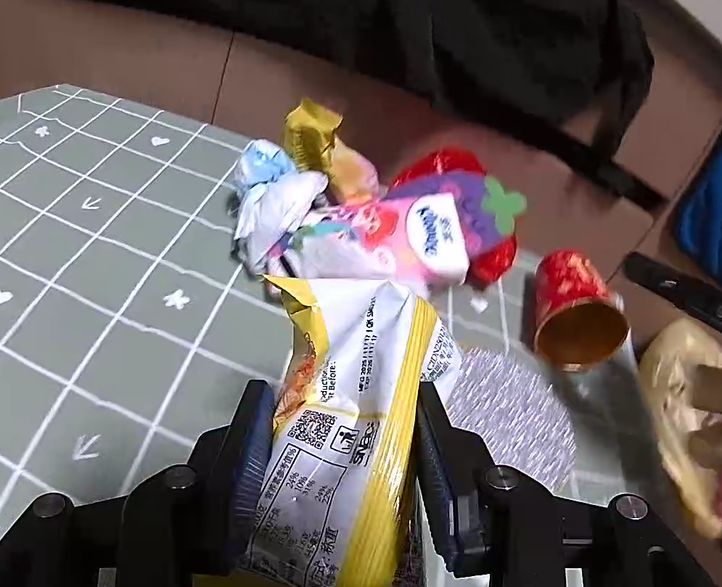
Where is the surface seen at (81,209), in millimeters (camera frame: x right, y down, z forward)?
(-182, -54, 247)

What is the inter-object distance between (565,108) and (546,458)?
0.880 feet

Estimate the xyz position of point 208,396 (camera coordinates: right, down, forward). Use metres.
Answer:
(-0.072, 0.050, 0.200)

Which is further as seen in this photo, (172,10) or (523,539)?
(172,10)

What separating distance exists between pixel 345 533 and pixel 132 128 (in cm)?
36.2

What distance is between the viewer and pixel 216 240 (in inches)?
10.88

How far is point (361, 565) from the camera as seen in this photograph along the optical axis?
80 millimetres

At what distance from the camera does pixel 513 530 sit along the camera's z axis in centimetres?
6.4

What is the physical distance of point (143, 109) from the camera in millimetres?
351

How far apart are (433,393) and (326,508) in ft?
0.13

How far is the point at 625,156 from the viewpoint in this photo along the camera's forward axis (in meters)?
0.35

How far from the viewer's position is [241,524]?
0.247 feet

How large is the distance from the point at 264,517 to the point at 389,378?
44 mm

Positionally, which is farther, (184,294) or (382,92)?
(382,92)

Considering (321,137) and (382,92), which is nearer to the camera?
(321,137)

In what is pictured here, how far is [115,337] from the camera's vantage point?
0.20 metres

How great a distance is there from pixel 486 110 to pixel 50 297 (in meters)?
0.34

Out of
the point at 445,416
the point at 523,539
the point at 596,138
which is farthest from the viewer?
the point at 596,138

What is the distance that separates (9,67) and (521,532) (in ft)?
1.86

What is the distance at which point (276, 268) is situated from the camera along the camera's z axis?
25.6cm

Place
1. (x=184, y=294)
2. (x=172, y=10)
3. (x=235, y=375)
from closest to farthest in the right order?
(x=235, y=375), (x=184, y=294), (x=172, y=10)

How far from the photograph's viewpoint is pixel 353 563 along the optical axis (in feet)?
0.26

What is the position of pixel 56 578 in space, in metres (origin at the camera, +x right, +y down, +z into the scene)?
(-0.046, 0.045, 0.046)
